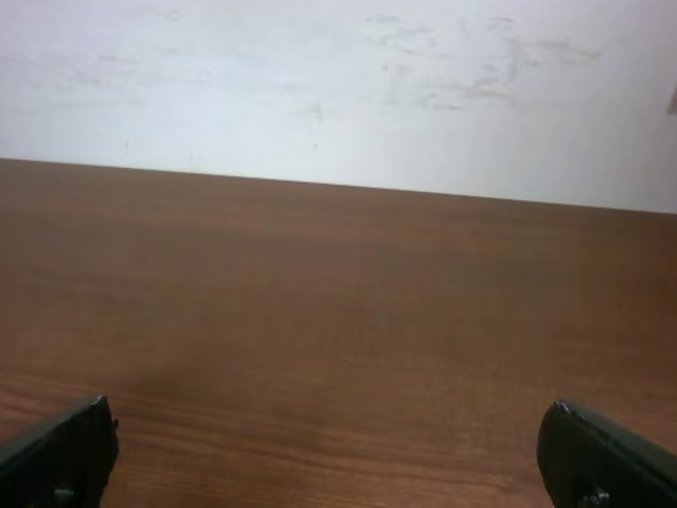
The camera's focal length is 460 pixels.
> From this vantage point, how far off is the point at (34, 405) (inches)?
The depth of the point at (34, 405) is 12 inches.
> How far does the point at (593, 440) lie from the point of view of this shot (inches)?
Seen from the camera, the point at (593, 440) lies at a depth of 3 inches.
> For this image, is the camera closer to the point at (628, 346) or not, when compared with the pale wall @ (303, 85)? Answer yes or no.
Yes.
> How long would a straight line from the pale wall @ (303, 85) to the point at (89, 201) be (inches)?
Measured in 3D, the distance from the pale wall @ (303, 85) to the point at (89, 201) is 12 inches.
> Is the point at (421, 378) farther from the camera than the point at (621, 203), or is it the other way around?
Of the point at (421, 378) and the point at (621, 203), the one sitting further away is the point at (621, 203).
